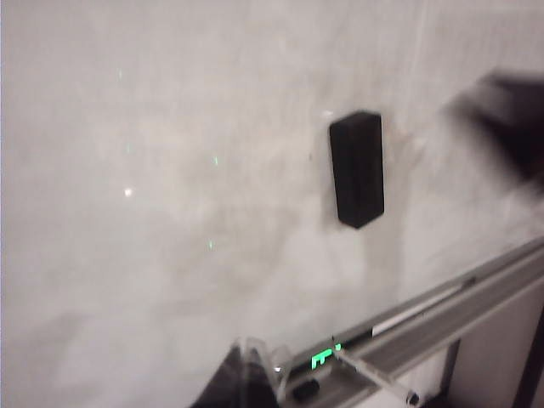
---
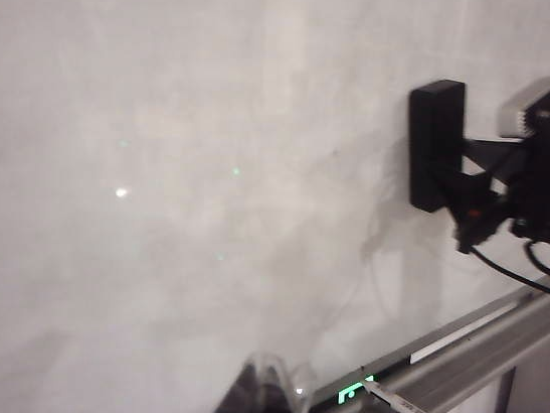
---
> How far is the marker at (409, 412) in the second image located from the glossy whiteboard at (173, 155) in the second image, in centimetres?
35.7 cm
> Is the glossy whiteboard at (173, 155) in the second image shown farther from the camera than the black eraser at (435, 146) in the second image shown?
No
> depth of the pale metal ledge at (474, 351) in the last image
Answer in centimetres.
61.1 cm
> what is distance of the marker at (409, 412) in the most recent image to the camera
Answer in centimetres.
47.1 cm
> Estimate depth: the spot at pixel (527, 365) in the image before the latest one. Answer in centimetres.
111.6 cm
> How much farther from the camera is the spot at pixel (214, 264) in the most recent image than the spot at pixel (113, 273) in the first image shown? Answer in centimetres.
5.2 cm
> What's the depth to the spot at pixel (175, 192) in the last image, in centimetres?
33.3 cm
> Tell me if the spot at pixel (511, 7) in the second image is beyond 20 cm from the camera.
Yes
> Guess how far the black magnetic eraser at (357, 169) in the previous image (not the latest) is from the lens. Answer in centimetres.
41.2 cm
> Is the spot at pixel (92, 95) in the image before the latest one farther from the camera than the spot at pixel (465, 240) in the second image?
No
